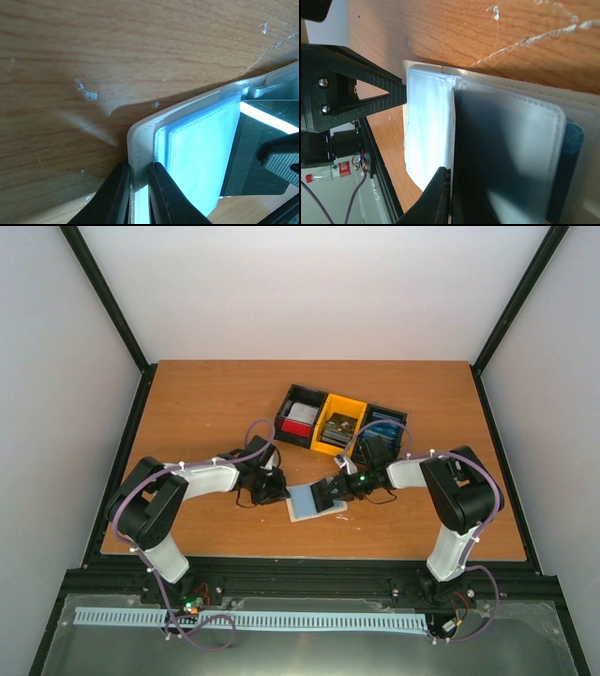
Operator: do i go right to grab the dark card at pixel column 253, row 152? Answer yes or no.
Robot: Yes
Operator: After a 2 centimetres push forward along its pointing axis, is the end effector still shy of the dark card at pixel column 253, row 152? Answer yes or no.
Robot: Yes
